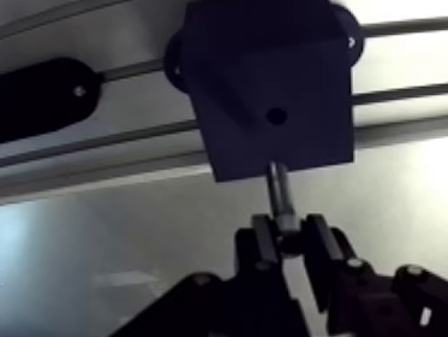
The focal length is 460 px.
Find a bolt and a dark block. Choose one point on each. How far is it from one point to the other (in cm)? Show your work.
Bolt: at (280, 191), depth ≈ 19.0 cm
Dark block: at (270, 89), depth ≈ 20.4 cm
Offset across the image ≈ 4.6 cm
Depth offset = 20.4 - 19.0 = 1.4 cm
Distance = √(offset across the image² + depth offset²) = √(4.6² + 1.4²) = 4.8 cm
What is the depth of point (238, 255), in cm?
15.7
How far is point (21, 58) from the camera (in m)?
0.269
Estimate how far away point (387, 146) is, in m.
0.300
